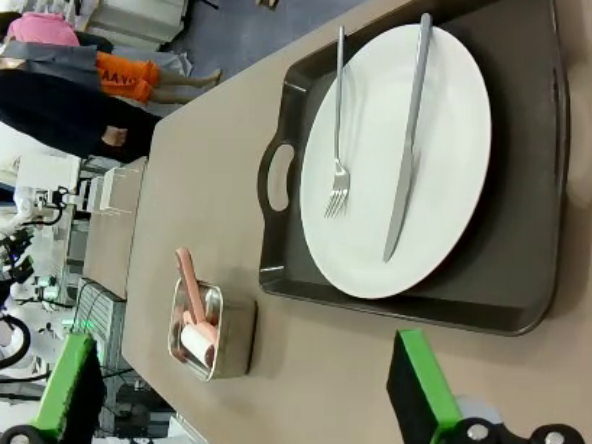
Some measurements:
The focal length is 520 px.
> Looking at this photo, what's the depth of the point at (177, 113)? Measure in millimetres.
1135
> Guess how far the tray @ (427, 300) is from the lens. Measure in millimetres.
426
> Does the camera see the point at (563, 258) from a shorter distance than the point at (58, 405)?
No.
> How far off is the point at (107, 214) from whoever took this picture? Measure in millimetres.
2414
> Compute the depth of the point at (569, 117) in camera coordinates. Measure in millimetres.
339
> Tell me the distance from the camera to the point at (300, 101). Measure in millimetres.
652
> Distance of the point at (249, 208) from the lens? Measure in millimetres.
751
